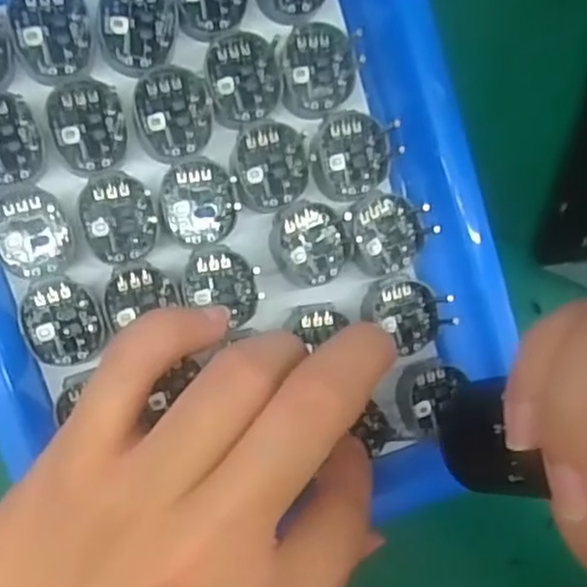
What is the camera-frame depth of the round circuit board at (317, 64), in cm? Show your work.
Edge pixels: (316, 22), (316, 119)
Actual span across the line of sight ≈ 3.3 cm
Span in pixels = 119 − 22 = 97 px
Focal length ≈ 710 px
Depth = focal length × actual span ÷ span in pixels = 710 × 3.3 ÷ 97 = 24.2 cm
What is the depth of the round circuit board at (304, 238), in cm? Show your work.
Edge pixels: (305, 199), (305, 287)
Actual span across the line of sight ≈ 3.0 cm
Span in pixels = 287 − 199 = 88 px
Depth = focal length × actual span ÷ span in pixels = 710 × 3.0 ÷ 88 = 24.2 cm
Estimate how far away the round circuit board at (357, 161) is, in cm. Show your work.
Edge pixels: (352, 110), (352, 201)
Actual span across the line of sight ≈ 3.1 cm
Span in pixels = 201 − 110 = 91 px
Depth = focal length × actual span ÷ span in pixels = 710 × 3.1 ÷ 91 = 24.2 cm
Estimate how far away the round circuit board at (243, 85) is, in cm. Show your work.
Edge pixels: (238, 30), (238, 128)
Actual span across the line of sight ≈ 3.2 cm
Span in pixels = 128 − 30 = 98 px
Depth = focal length × actual span ÷ span in pixels = 710 × 3.2 ÷ 98 = 23.2 cm
